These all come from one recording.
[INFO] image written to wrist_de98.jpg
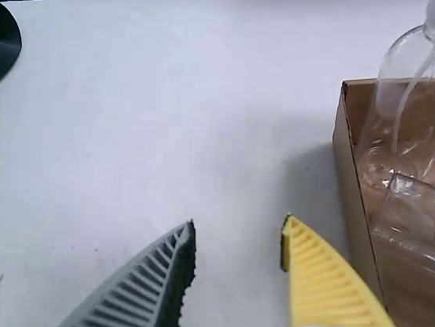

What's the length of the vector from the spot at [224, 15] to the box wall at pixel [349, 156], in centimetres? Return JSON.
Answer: {"value_cm": 26.1}
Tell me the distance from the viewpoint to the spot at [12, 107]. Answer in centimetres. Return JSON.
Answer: {"value_cm": 33.1}
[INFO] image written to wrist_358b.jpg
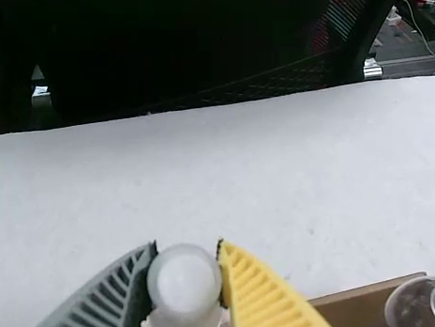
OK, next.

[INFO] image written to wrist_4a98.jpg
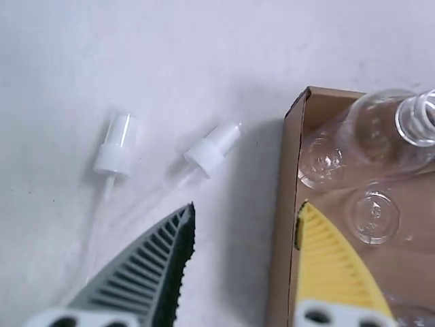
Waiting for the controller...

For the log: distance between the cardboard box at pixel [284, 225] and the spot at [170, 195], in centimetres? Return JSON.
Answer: {"value_cm": 8.0}
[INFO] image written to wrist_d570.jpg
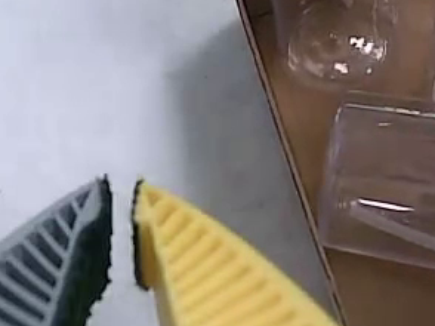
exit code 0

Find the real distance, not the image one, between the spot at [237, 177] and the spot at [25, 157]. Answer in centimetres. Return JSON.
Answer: {"value_cm": 8.3}
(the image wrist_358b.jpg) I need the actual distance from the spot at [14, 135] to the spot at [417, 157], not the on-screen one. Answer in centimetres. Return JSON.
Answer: {"value_cm": 32.3}
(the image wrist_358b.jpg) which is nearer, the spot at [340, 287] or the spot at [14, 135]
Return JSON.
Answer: {"value": "spot at [340, 287]"}
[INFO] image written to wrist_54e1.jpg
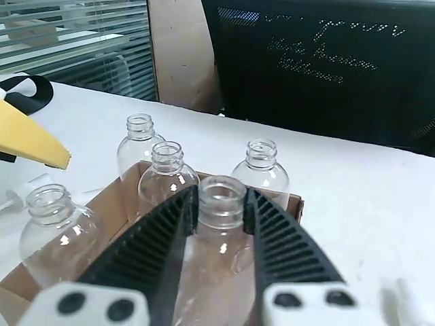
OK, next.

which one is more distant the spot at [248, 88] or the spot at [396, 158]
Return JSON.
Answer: {"value": "spot at [248, 88]"}
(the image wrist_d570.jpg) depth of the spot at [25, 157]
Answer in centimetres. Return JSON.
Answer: {"value_cm": 25.4}
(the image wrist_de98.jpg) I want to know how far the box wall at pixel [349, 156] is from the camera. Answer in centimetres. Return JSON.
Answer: {"value_cm": 19.3}
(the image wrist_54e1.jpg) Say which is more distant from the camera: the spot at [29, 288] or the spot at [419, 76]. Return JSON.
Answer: {"value": "spot at [419, 76]"}
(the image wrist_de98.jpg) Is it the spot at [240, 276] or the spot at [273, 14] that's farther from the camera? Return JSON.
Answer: {"value": "spot at [273, 14]"}
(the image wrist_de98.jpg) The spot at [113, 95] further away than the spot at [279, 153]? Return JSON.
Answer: {"value": true}
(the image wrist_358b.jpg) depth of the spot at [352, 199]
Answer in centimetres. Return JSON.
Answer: {"value_cm": 30.7}
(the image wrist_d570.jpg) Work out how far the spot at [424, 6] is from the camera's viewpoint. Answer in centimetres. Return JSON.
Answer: {"value_cm": 24.7}
